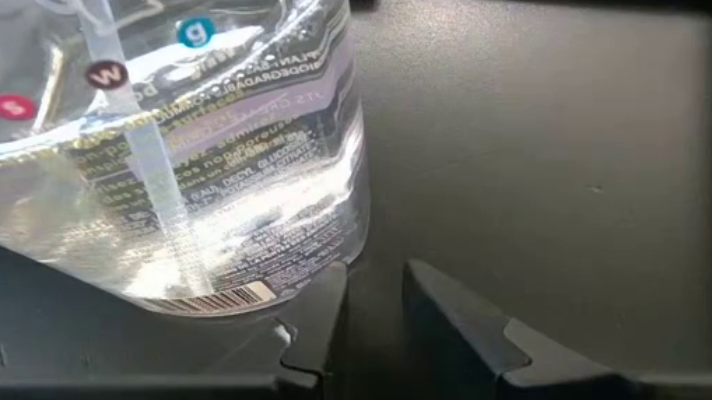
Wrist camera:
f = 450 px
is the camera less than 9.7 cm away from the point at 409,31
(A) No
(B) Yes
A
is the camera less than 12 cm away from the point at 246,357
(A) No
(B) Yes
B
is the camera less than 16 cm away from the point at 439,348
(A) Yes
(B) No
A
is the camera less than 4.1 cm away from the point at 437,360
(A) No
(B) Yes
A
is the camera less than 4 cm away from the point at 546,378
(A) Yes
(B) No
B
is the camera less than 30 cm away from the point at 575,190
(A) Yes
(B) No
A
